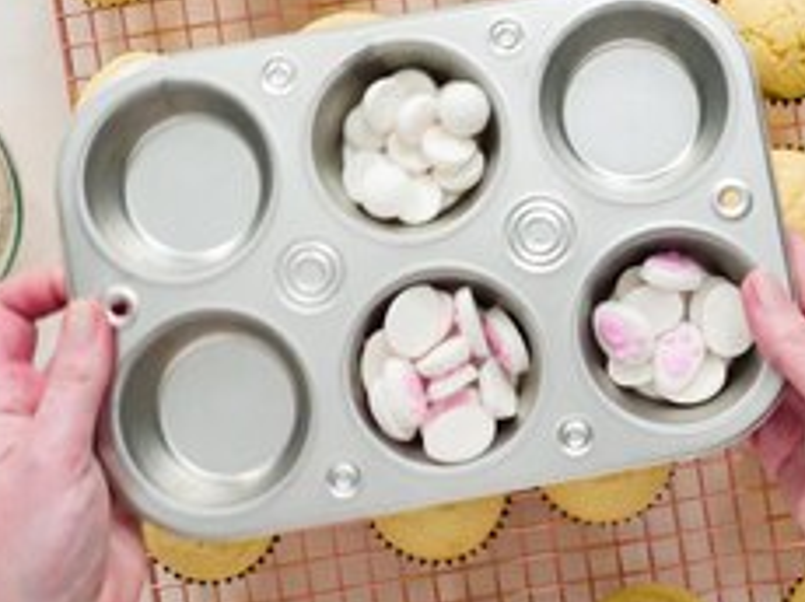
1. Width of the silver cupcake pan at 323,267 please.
0.239 meters
